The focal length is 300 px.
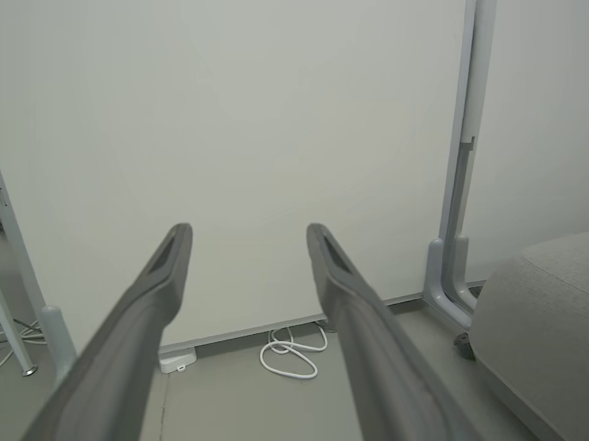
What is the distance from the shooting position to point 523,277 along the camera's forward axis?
0.55 meters

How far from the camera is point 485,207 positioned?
85.0cm

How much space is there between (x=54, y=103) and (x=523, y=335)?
0.89m

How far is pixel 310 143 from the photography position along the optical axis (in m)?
0.64

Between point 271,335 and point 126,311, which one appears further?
point 271,335

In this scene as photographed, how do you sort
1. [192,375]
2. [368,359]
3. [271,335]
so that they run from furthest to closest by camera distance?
[271,335], [192,375], [368,359]

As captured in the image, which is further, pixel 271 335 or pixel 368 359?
pixel 271 335

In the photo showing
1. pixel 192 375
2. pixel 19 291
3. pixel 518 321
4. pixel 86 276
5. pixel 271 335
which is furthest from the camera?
pixel 19 291

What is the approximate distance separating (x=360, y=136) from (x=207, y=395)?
682 mm

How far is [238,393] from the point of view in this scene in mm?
680

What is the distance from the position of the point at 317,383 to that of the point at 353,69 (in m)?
0.70

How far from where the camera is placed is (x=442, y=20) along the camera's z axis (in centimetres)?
63.3

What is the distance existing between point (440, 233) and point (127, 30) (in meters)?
0.85

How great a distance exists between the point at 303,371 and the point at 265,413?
0.14 meters

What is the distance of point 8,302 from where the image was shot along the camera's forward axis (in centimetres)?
103.7

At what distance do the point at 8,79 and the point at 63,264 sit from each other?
1.187ft

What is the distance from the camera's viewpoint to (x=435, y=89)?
68.4 cm

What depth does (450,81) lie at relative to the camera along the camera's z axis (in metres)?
0.69

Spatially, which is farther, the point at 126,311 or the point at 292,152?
the point at 292,152

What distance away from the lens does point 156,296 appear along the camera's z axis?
0.07 m

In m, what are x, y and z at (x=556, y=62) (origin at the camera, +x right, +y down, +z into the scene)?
(0.628, -0.381, 0.747)

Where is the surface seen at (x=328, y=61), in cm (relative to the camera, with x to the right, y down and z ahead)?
(6.7, -31.6, 59.2)

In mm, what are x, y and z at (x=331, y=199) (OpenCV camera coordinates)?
(84, -48, 705)
